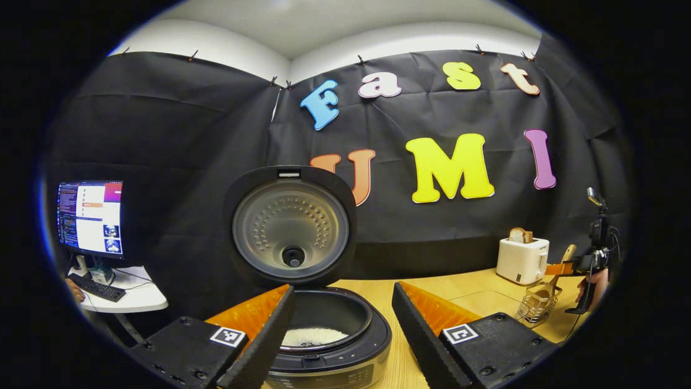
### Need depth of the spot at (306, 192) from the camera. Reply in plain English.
The range from the camera to the spot at (306, 192) is 0.288 m.

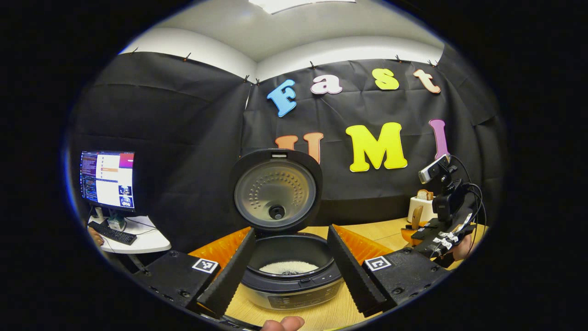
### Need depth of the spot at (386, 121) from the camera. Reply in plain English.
The range from the camera to the spot at (386, 121) is 0.647 m.

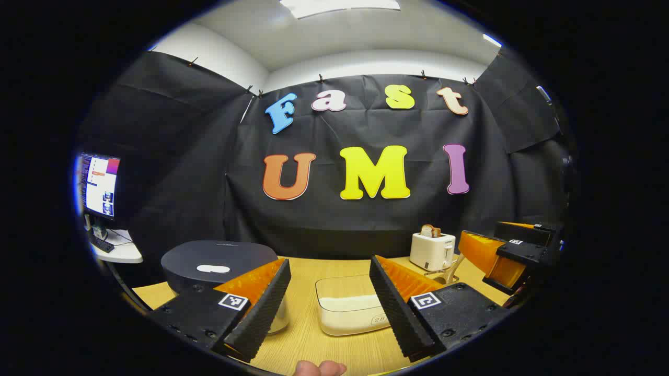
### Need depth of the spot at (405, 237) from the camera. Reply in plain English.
The range from the camera to the spot at (405, 237) is 0.688 m.

